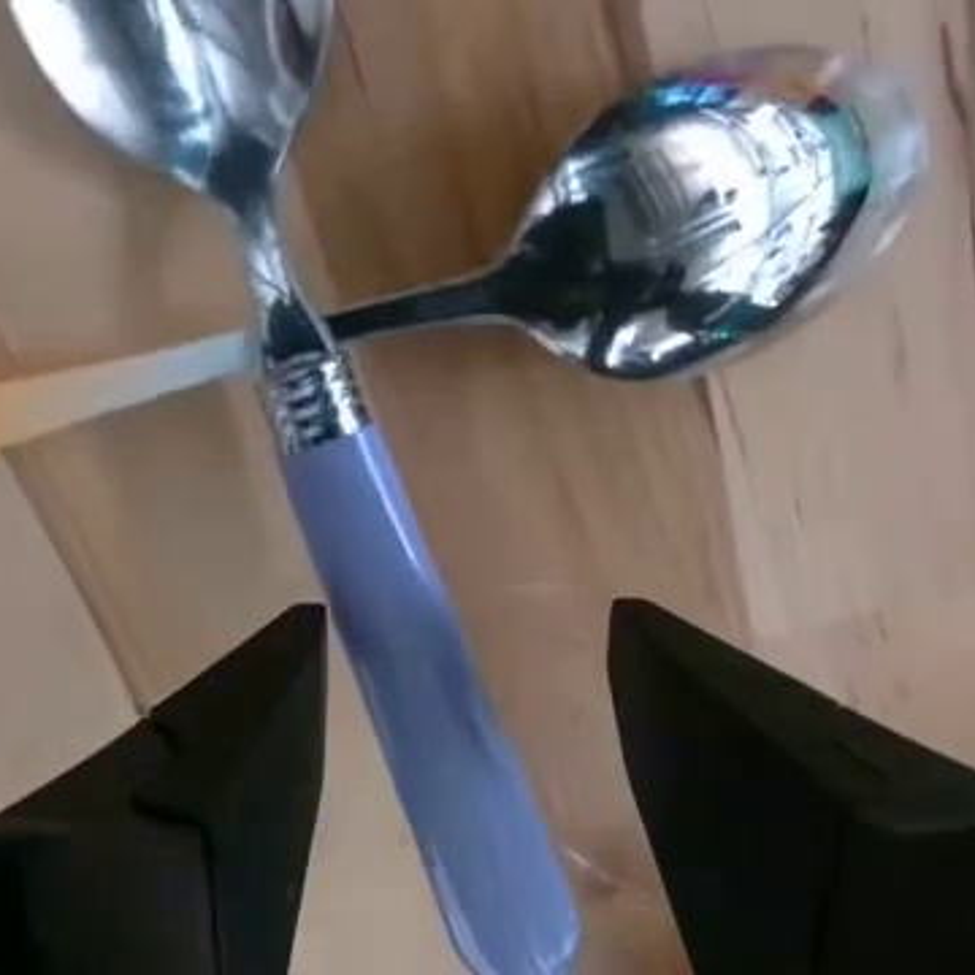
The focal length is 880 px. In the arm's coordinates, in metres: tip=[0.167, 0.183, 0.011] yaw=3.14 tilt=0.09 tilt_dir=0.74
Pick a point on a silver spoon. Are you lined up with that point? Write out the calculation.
Silver spoon: at (185, 77)
Going straight down, the gripper lands at: (471, 546)
Offset right in the image ~ -0.035 m
Offset up in the image ~ 0.064 m
Image right, in the arm's axes = (cos(yaw), sin(yaw)) = (cos(3.14), sin(3.14)) = (-1.000, 0.002)
Image up, in the arm's axes = (-sin(yaw), cos(yaw)) = (-0.002, -1.000)
Move = offset right * image right + offset up * image up = -0.035 * (-1.000, 0.002) + 0.064 * (-0.002, -1.000) = (0.035, -0.064) m
New position = tip + move = (0.167, 0.183) + (0.035, -0.064) = (0.202, 0.119) m
Distance to move = sqrt(0.035**2 + (-0.064)**2) = 0.073 m
Lined up (within 0.02 m)? 0.073 >= 0.02, so no
